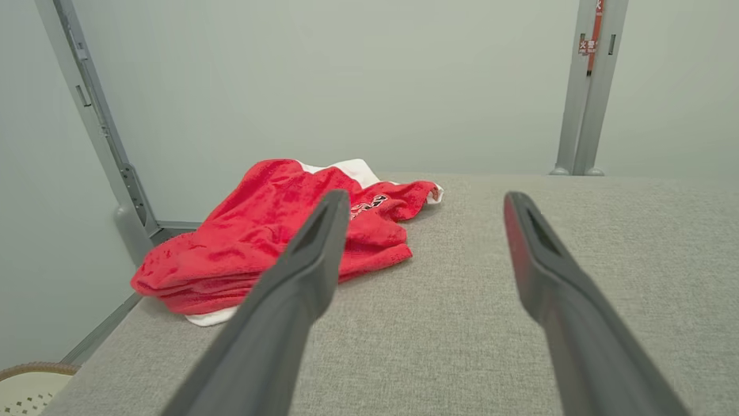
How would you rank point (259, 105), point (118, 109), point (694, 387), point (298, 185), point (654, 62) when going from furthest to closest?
1. point (118, 109)
2. point (259, 105)
3. point (654, 62)
4. point (298, 185)
5. point (694, 387)

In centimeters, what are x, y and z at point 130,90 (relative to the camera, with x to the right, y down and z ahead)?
(-50.6, -25.0, 85.4)

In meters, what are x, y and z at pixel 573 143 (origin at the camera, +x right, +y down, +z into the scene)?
(0.405, -0.127, 0.723)

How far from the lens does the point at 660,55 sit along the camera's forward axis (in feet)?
1.986

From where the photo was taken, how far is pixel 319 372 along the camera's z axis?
0.264 meters

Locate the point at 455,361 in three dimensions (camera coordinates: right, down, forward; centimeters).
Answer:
(5.7, 10.0, 25.3)

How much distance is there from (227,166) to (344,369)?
29.18 inches

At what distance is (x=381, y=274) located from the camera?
33.2cm

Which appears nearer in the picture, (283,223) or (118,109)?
(283,223)

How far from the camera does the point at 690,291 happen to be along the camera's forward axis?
27.0 centimetres

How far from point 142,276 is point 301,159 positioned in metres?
0.553

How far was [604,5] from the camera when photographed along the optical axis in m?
0.590

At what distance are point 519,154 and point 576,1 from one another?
29.2 cm

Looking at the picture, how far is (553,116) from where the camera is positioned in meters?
0.703

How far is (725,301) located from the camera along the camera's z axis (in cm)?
25.8

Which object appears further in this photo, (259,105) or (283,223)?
(259,105)

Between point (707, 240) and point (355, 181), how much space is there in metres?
0.354

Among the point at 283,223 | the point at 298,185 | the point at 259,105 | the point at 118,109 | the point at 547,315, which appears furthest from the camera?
the point at 118,109

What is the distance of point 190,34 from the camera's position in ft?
2.506

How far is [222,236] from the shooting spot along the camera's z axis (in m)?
0.374

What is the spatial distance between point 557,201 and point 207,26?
70.7cm

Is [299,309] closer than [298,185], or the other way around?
[299,309]

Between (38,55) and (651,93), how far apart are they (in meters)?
1.001
